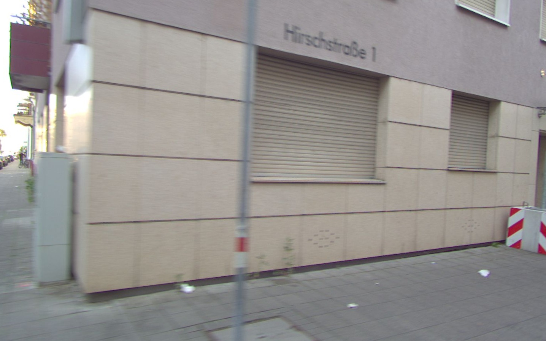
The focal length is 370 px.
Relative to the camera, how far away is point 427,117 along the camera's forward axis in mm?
6547

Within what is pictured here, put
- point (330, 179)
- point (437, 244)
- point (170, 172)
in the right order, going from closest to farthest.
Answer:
1. point (170, 172)
2. point (330, 179)
3. point (437, 244)

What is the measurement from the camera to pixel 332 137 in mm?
5638

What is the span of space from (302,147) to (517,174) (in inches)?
218

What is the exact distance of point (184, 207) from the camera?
4.11 metres

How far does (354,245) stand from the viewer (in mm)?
5627

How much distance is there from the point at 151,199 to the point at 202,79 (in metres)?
1.41

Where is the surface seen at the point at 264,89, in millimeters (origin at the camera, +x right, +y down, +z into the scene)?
(-120, -1021, 4902)

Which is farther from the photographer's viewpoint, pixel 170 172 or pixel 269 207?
pixel 269 207

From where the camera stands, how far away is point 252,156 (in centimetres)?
485

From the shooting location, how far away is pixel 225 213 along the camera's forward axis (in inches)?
172

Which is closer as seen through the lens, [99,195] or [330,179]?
[99,195]

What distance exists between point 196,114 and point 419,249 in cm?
448

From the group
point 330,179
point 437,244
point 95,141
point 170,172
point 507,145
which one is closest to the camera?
point 95,141

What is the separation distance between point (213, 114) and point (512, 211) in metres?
6.56

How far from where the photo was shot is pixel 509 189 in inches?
320

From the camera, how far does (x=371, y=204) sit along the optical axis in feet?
19.1

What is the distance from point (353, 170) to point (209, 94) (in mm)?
2784

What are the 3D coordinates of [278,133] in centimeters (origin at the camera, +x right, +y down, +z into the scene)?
(6, -48, 505)

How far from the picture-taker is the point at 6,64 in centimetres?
774

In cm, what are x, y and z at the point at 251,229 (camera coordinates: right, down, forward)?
(-27, 69, 459)

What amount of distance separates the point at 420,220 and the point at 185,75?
15.2 ft

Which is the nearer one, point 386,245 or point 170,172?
point 170,172
